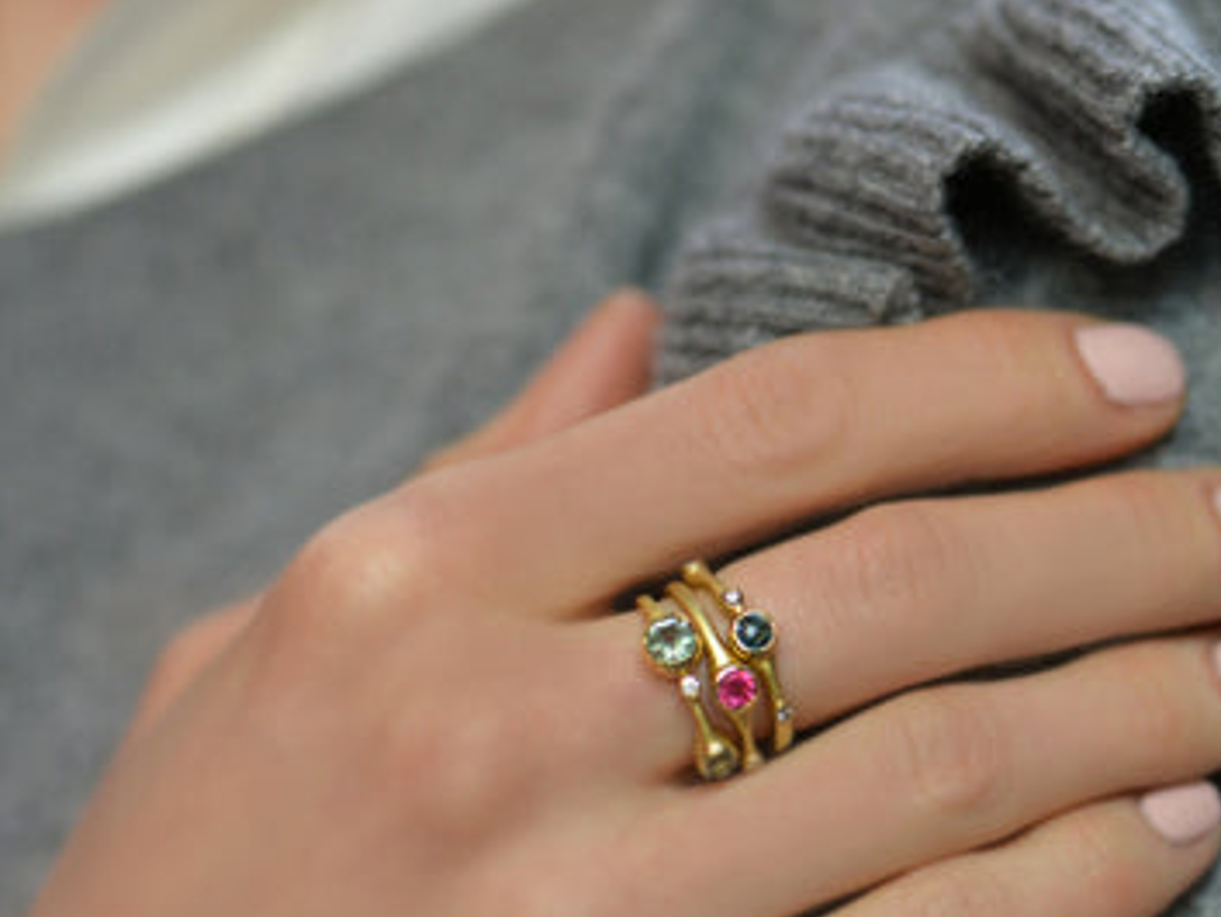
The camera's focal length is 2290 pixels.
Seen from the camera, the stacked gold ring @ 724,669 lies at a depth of 22.5 centimeters.
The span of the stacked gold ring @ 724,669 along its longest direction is 2.1 centimeters.
